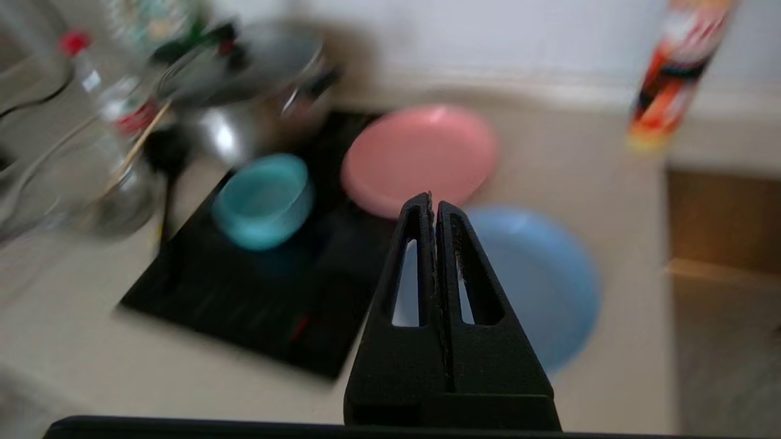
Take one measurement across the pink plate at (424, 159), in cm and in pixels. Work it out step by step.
Physical size ≈ 20.6 cm
Edges: (341, 172), (497, 148)
Apparent size = √((497 − 341)² + (172 − 148)²) = 158 px
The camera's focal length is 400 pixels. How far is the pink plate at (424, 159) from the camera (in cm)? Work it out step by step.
Depth = focal length × physical size / apparent size = 400 × 20.6 / 158 = 52.2 cm
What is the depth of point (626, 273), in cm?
38.9
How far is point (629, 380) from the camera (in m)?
0.332
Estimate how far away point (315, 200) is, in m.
0.540
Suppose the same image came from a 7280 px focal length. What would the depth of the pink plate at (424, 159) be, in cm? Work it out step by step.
Depth = focal length × physical size / apparent size = 7280 × 20.6 / 158 = 949.2 cm
